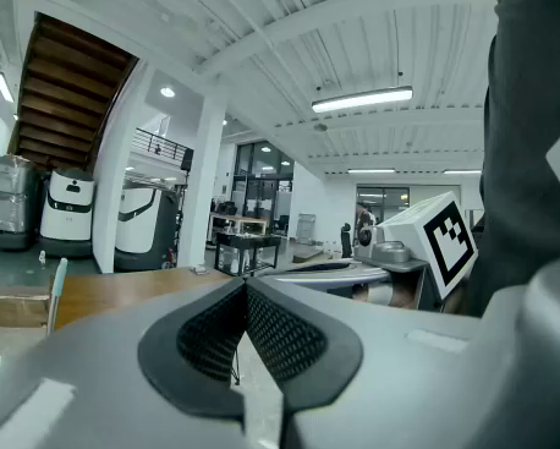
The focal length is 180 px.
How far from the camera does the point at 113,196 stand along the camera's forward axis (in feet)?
4.067

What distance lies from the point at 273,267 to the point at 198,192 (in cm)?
181.1

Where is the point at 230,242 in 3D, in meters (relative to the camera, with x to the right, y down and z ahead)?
(-0.628, 0.248, 2.335)

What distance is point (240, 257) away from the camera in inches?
89.68

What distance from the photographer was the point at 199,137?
1.907m

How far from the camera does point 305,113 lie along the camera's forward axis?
2668 mm

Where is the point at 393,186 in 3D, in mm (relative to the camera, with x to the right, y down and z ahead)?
(3601, -1067, 5496)

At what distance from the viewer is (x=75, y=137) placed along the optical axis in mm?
1443

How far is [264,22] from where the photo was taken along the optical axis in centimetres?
106.1

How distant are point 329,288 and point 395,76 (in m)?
2.627

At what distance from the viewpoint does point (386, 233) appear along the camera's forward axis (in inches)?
7.07

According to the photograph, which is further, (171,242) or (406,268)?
(171,242)

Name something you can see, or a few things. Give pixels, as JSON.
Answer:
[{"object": "mop handle", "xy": [56, 293]}]

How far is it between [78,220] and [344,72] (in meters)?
3.547

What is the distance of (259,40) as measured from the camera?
1164 millimetres

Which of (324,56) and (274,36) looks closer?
(274,36)

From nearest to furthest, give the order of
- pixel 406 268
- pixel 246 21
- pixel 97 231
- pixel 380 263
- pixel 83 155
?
pixel 406 268
pixel 380 263
pixel 246 21
pixel 97 231
pixel 83 155

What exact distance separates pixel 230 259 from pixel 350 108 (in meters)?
2.837
